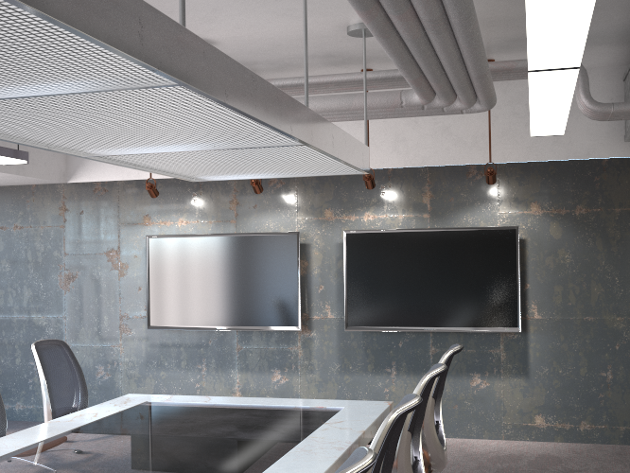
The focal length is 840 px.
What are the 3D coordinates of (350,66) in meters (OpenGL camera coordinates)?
(0.31, 1.47, -7.30)

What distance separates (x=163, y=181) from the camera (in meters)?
8.58

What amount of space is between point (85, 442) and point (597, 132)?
208 inches

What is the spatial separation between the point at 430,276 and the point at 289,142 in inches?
142

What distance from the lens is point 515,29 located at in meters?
6.22

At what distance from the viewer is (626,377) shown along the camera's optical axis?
7.42 metres

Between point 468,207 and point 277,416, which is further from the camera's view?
point 468,207

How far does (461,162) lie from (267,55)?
2.15 m

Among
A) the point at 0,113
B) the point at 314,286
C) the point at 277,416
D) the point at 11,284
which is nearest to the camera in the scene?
the point at 0,113

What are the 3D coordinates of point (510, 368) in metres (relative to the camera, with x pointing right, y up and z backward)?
(1.78, -1.21, -7.67)

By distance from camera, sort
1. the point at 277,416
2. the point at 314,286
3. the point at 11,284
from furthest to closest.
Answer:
the point at 11,284 > the point at 314,286 > the point at 277,416

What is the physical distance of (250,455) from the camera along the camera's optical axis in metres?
4.02

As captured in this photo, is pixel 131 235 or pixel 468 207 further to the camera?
pixel 131 235

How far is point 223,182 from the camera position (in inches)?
331

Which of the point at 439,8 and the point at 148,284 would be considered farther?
the point at 148,284

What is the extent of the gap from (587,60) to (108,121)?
4.89 m

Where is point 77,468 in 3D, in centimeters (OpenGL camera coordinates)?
(-109, -106, -381)

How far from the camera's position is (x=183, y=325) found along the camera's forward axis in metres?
8.36

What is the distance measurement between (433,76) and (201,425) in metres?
2.52

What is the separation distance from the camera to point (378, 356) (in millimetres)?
7982

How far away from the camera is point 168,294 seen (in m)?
8.41

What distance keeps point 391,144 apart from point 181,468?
4.82 m

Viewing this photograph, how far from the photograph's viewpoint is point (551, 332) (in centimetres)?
759
